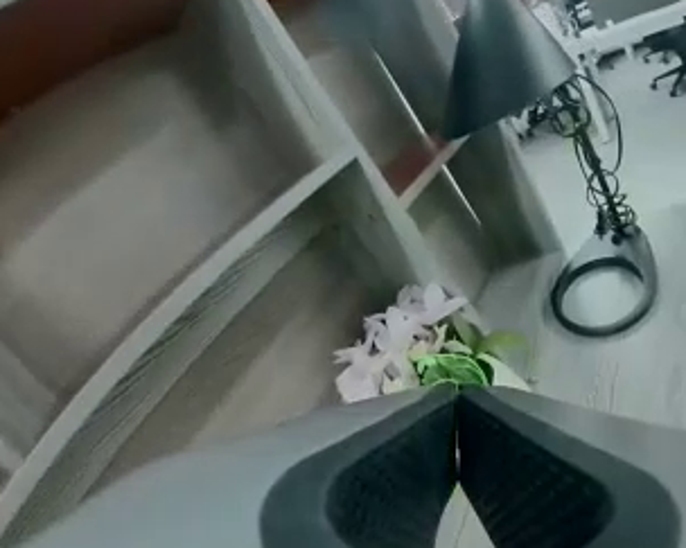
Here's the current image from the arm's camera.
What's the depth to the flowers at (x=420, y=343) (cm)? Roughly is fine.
31 cm
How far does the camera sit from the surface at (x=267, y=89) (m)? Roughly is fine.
0.28 m
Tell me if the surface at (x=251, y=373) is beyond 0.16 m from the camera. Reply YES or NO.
YES
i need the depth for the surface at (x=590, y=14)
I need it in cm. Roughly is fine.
129 cm
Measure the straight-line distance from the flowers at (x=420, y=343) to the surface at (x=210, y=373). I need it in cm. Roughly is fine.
20 cm
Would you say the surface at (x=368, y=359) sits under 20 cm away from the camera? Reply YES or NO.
NO
